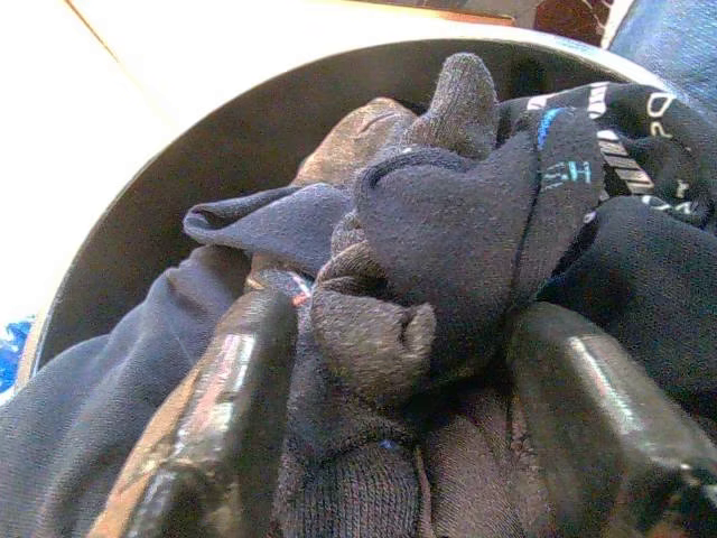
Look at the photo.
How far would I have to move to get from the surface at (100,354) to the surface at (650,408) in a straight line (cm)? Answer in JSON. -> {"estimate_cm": 18.3}
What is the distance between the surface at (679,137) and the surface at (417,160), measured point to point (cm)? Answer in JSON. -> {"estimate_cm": 8.6}
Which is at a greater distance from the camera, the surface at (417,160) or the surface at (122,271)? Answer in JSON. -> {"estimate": "surface at (122,271)"}
